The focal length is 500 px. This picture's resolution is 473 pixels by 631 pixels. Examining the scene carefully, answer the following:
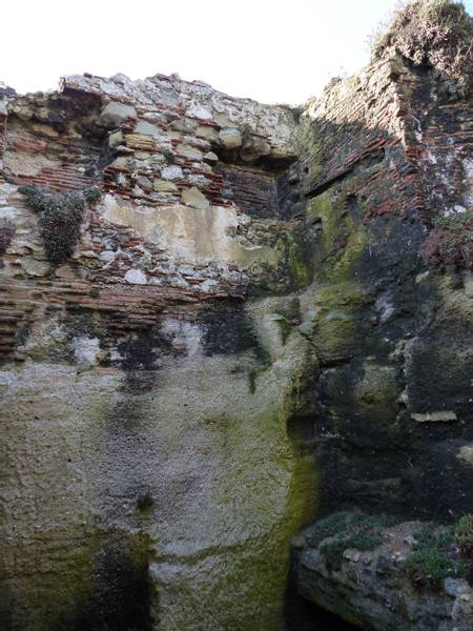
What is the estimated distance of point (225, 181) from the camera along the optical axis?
17.4 feet

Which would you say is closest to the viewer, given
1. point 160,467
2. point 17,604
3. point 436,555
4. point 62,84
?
point 436,555

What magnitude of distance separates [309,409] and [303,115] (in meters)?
3.46

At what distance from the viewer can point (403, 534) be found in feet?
10.2

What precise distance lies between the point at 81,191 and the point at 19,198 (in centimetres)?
53

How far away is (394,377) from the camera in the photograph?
12.3 ft

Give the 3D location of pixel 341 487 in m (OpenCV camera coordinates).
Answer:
(0.83, 1.36, 3.94)

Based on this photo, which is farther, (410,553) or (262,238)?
(262,238)

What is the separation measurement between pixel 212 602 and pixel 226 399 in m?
1.44

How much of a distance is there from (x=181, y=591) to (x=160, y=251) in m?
2.72

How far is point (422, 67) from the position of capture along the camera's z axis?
4500 mm

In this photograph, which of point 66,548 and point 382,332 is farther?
point 382,332

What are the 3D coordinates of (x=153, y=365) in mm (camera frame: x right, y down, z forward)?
(-674, 408, 4070)

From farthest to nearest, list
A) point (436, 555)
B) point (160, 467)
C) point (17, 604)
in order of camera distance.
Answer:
1. point (160, 467)
2. point (17, 604)
3. point (436, 555)

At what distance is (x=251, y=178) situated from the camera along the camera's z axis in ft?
18.3

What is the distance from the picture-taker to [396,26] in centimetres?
464

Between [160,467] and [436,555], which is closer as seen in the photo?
[436,555]

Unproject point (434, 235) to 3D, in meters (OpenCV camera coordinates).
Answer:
(1.50, -0.61, 3.77)

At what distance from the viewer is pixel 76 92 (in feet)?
15.4

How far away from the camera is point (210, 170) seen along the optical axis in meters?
5.09

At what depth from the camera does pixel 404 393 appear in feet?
12.1

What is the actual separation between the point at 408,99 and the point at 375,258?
145 cm

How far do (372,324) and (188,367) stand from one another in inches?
61.3
